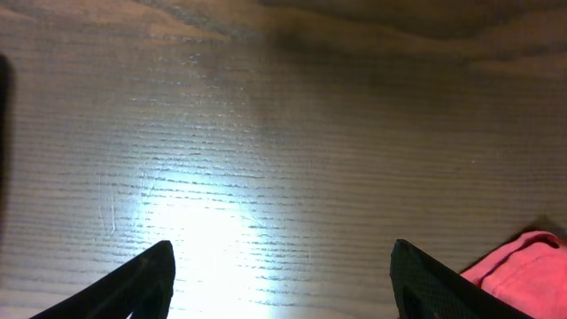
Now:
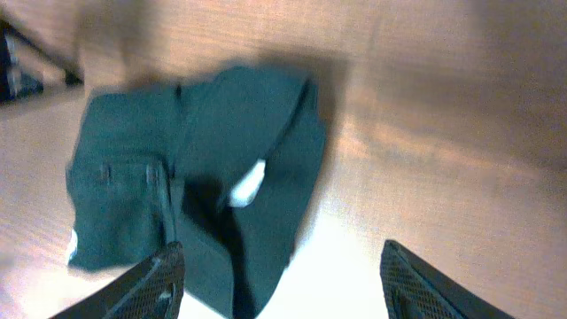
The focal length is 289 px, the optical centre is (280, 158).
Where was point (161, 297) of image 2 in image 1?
on the gripper
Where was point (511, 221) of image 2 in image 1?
[392, 107]
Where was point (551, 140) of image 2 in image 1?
out of view
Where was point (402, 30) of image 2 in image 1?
out of view
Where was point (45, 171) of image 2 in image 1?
out of view
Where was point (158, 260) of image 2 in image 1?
on the gripper
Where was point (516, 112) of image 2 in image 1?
out of view
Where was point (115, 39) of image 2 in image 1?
out of view
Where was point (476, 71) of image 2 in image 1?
out of view
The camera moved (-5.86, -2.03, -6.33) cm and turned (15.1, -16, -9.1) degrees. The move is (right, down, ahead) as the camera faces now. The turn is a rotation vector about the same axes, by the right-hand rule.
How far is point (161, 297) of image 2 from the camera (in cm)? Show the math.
Same point in image 1: it moves with the camera, so can't triangulate
Depth ~ 7.9 cm
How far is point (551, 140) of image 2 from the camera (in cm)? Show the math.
Same point in image 1: out of view, so can't triangulate
Depth ~ 20.5 cm
